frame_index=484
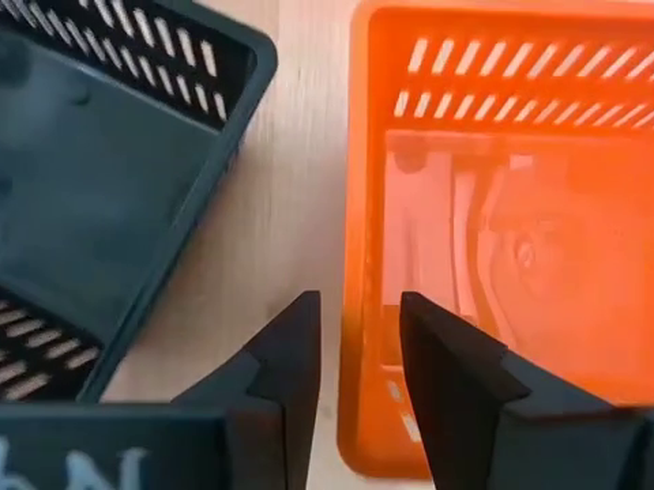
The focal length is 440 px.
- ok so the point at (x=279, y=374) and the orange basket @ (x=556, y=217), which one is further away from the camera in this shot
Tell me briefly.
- That would be the orange basket @ (x=556, y=217).
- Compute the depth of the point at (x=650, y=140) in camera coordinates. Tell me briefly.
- About 164 mm from the camera.
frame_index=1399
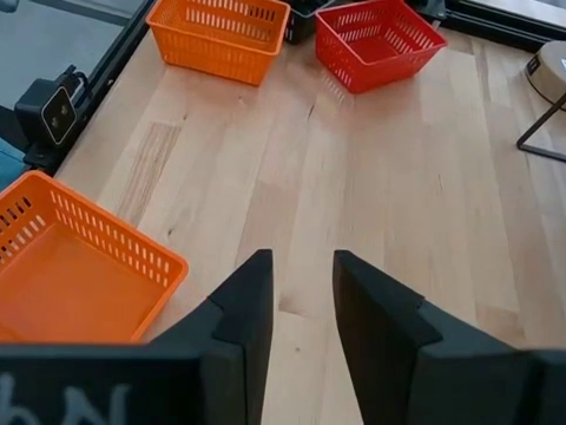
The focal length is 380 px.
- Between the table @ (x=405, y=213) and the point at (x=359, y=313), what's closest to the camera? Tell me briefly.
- The point at (x=359, y=313).
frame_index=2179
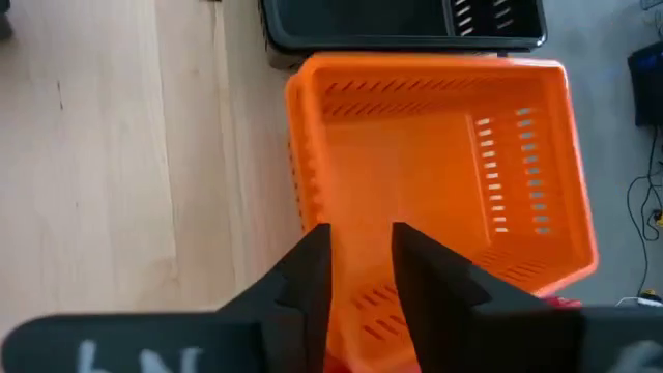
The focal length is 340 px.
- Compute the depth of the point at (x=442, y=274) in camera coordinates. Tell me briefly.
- 72 mm, roughly.
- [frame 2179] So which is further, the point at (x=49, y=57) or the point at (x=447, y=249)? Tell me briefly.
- The point at (x=49, y=57) lies farther out.
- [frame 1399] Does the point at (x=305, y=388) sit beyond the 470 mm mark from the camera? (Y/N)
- N
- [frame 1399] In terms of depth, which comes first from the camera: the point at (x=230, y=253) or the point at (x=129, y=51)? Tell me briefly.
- That's the point at (x=230, y=253).
